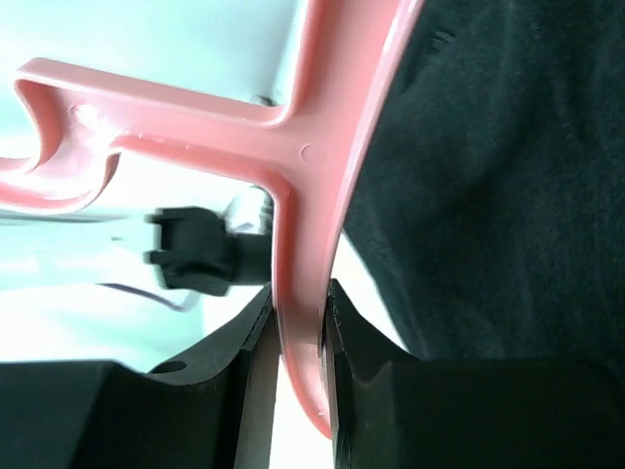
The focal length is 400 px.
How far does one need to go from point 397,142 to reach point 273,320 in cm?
17.6

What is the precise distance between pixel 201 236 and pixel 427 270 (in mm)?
255

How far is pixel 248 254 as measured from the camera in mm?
429

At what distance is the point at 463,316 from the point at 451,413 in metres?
0.185

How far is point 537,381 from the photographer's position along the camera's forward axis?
0.033 m

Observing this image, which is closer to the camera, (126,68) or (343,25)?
(343,25)

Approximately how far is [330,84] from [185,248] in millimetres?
346

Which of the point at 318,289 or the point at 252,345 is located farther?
the point at 318,289

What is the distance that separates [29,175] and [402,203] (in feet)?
0.601

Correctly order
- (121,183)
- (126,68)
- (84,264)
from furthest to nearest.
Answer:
(121,183)
(126,68)
(84,264)

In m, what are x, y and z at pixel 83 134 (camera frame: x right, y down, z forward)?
(-0.057, -0.025, 0.099)

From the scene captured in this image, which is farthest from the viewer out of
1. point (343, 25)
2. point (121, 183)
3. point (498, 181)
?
point (121, 183)

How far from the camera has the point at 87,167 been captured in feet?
0.347

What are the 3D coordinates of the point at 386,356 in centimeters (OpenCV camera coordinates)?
(1.4, 2.4, 7.7)

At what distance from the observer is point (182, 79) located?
589mm

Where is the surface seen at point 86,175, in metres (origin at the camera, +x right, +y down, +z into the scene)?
(-0.061, -0.016, 0.108)

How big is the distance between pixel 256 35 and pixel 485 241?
49.3 cm

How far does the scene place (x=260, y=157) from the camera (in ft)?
0.303

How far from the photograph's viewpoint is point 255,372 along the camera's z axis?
0.221ft

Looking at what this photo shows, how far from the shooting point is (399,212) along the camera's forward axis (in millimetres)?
239

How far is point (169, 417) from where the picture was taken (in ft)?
0.106

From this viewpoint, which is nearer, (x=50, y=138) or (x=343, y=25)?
(x=343, y=25)

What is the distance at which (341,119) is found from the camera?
8.5cm
